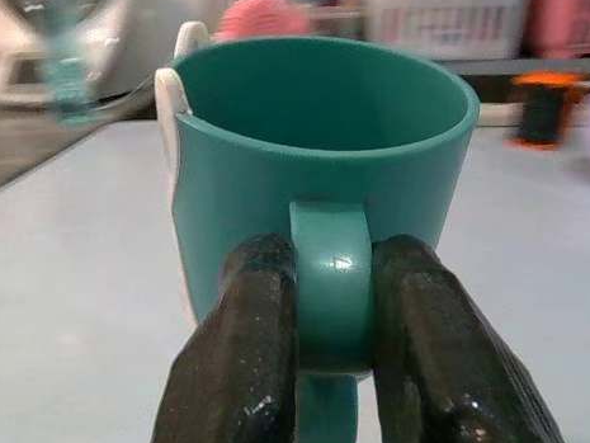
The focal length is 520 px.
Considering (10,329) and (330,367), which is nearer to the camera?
(330,367)

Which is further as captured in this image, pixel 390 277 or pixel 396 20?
pixel 396 20

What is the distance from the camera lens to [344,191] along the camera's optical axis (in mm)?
99

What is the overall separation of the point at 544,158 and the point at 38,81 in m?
0.823

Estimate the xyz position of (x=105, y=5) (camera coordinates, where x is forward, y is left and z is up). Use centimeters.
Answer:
(93.0, 34.8, 39.7)

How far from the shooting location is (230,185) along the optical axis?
104 mm

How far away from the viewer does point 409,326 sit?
6.8 cm

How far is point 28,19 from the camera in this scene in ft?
2.918

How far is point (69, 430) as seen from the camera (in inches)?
8.95

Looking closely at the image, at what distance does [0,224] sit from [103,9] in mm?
627

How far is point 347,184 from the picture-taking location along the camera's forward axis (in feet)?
0.324

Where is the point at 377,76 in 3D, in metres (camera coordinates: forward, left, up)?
(0.159, -0.025, 0.045)

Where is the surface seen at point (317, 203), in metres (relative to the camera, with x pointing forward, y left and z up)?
(0.100, -0.004, 0.003)

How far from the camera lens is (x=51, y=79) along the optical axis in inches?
31.04

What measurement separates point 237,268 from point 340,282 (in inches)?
0.67

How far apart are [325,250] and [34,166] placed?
2.112 feet

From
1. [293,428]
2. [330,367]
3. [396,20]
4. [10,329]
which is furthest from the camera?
[396,20]

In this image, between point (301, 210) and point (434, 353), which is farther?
point (301, 210)

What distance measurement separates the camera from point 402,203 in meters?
0.106

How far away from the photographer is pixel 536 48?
789 millimetres

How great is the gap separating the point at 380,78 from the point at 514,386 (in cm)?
11.6

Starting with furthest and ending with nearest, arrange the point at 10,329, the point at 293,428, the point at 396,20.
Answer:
1. the point at 396,20
2. the point at 10,329
3. the point at 293,428

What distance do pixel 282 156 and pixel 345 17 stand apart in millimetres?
750
